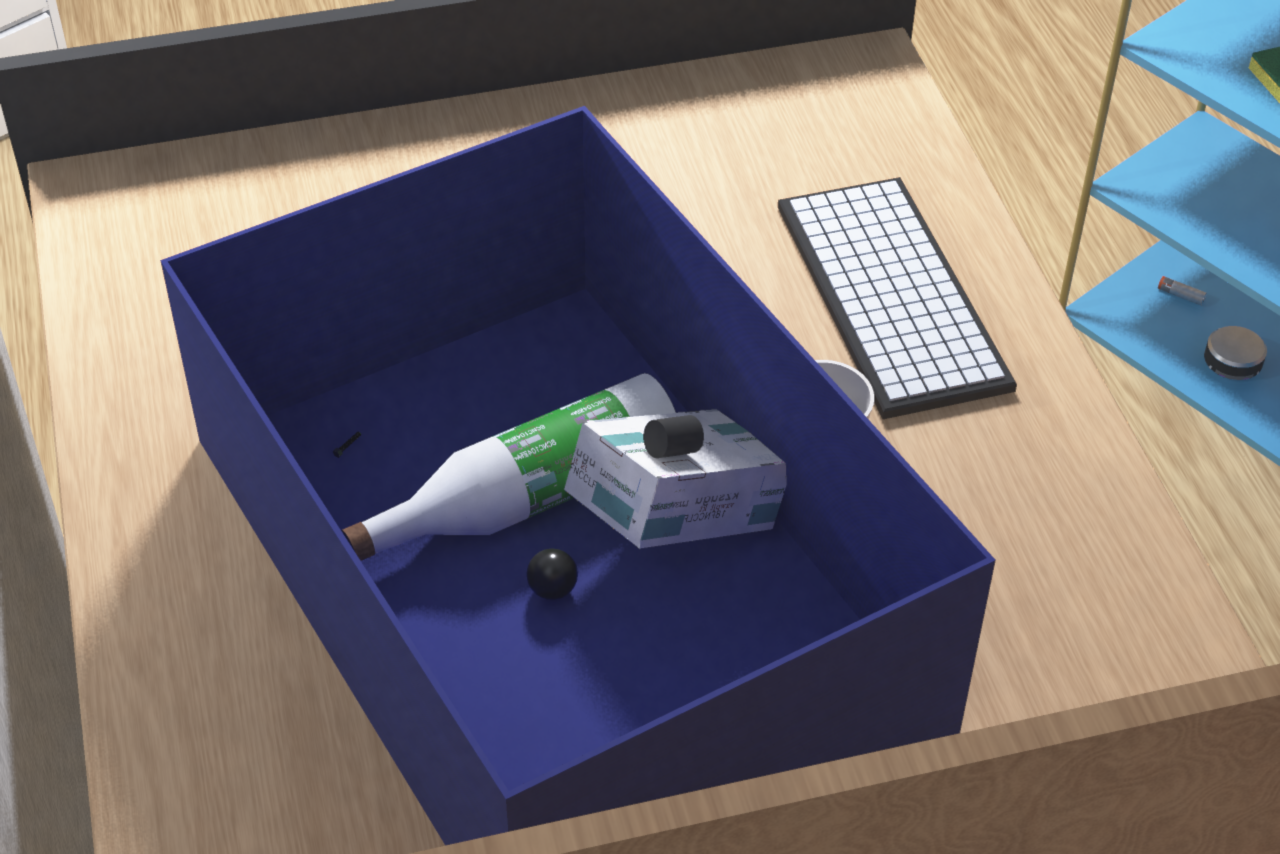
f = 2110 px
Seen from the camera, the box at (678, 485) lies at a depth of 5.6 feet.
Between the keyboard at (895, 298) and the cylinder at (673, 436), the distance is 1.3 feet.
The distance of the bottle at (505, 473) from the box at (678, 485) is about 0.5 feet.
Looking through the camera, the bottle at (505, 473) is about 5.8 feet away.
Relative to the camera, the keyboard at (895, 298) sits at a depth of 6.6 feet.
